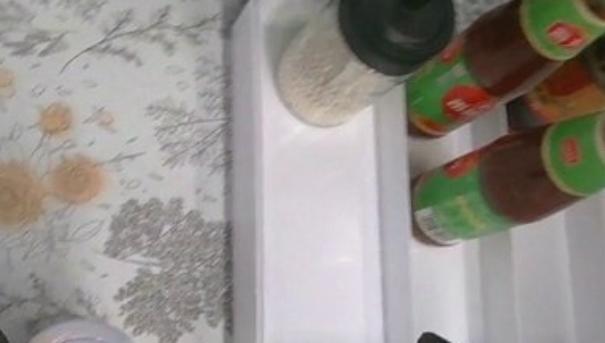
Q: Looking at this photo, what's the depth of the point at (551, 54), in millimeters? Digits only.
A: 389
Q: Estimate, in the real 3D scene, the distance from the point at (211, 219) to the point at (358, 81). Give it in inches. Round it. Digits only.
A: 5
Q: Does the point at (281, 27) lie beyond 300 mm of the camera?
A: Yes
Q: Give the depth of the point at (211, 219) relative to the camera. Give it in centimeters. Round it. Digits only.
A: 42
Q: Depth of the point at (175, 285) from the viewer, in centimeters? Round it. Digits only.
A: 40
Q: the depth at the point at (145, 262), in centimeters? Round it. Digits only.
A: 40
